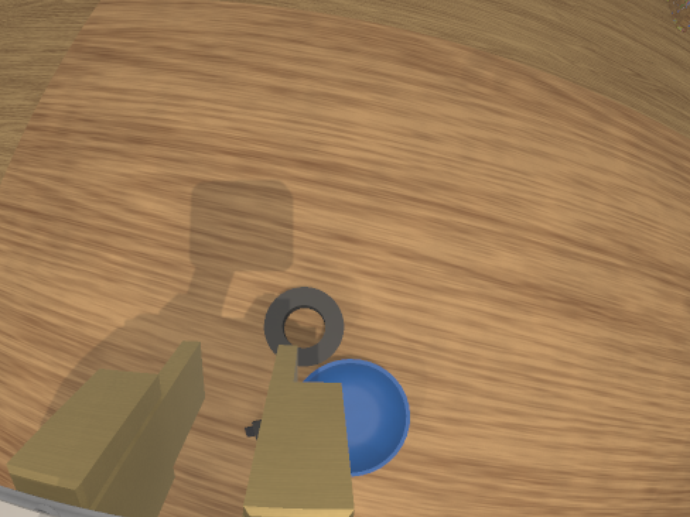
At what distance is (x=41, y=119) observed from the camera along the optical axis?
14.52 inches

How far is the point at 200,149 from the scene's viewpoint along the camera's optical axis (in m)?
0.37

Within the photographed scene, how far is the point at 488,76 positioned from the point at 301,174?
0.730 ft

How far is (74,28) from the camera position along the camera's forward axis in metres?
1.23

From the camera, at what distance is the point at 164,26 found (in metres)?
0.40

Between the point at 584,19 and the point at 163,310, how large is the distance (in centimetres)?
181.6

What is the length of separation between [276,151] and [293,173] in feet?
0.09

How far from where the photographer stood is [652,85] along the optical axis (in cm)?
130.8

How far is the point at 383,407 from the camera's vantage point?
316mm

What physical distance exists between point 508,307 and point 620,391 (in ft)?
0.47

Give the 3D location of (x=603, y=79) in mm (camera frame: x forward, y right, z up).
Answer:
(1284, 939, 645)

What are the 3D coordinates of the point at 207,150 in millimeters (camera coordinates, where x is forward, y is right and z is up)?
(366, -123, 98)

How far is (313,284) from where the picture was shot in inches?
13.47

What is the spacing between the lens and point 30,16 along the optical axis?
125.1 cm

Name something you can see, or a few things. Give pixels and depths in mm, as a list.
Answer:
- bowl (368, 411): 316 mm
